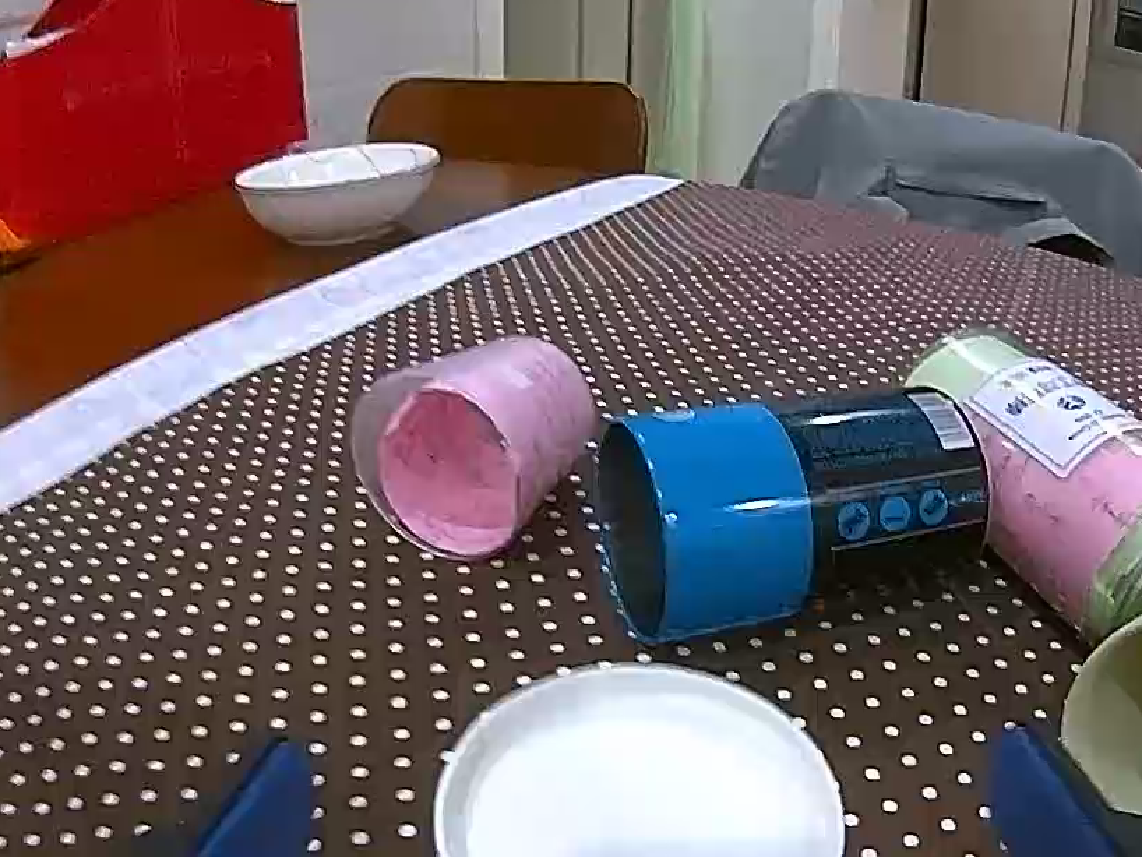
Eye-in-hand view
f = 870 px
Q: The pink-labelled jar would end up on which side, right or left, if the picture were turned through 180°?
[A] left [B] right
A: [A]
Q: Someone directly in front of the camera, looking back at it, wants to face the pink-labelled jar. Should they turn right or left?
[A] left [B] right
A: [A]
